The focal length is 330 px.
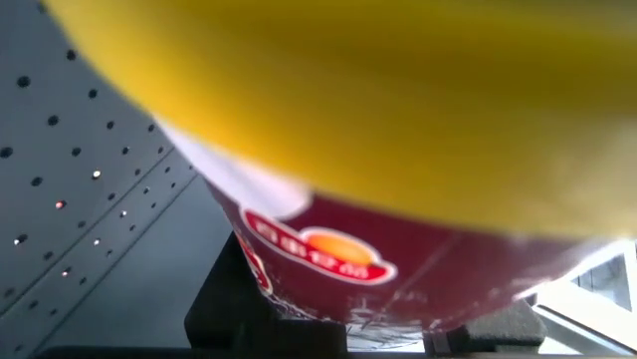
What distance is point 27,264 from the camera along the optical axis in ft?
0.58

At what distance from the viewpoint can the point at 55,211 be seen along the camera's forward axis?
178 mm

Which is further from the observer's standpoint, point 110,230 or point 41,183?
point 110,230

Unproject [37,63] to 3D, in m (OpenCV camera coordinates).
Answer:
(-0.122, -0.051, 0.139)

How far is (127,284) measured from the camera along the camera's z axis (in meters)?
0.25

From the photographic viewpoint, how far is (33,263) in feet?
0.59

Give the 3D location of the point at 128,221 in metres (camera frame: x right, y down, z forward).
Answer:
(-0.141, 0.029, 0.240)

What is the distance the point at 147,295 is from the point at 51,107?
15.8 centimetres

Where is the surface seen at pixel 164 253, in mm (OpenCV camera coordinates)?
(-129, 60, 270)

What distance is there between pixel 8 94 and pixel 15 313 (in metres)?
0.13

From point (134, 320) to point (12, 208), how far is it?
12.3 cm

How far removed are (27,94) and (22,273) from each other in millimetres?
102

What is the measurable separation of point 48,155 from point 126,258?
120mm

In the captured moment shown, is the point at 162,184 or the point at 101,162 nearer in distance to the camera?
the point at 101,162

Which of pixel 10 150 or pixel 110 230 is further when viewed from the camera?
pixel 110 230

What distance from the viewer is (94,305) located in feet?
0.76

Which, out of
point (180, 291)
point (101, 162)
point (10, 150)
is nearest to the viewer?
point (10, 150)

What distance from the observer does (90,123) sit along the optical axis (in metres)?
0.17

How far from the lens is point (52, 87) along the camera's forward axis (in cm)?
14.8

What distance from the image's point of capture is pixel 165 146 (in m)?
0.24

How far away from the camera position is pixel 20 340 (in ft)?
0.64

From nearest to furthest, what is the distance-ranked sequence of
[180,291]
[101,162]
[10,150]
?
[10,150] < [101,162] < [180,291]

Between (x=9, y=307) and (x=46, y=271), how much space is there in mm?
23
